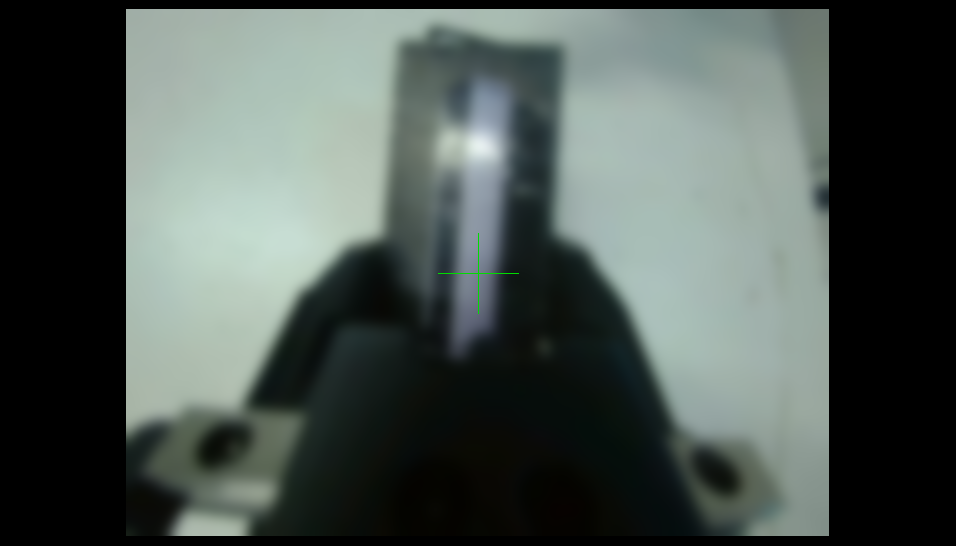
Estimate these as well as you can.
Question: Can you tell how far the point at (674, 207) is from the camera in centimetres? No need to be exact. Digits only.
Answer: 16

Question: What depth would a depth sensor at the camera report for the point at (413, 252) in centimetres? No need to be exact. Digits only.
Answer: 10

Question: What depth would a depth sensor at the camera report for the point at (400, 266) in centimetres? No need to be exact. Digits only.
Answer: 10

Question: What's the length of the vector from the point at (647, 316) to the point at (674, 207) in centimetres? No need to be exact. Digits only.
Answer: 6

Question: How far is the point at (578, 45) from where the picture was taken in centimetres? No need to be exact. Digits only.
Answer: 17

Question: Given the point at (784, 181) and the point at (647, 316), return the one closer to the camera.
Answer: point at (647, 316)

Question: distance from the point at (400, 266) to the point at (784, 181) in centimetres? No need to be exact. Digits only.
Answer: 24

